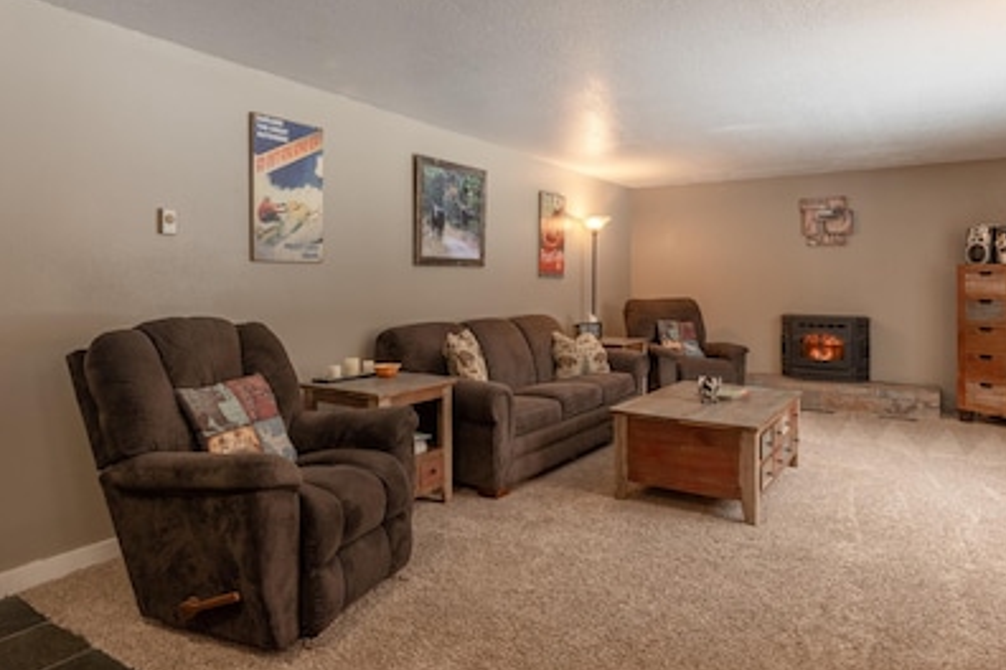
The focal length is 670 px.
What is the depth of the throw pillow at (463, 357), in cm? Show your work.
Opposite edges: (461, 327), (477, 381)
Actual size ≈ 35.8 cm
Size in pixels = √((477 − 461)² + (381 − 327)²) = 56 px
Distance = focal length × actual size / size in pixels = 670 × 35.8 / 56 = 428.3 cm
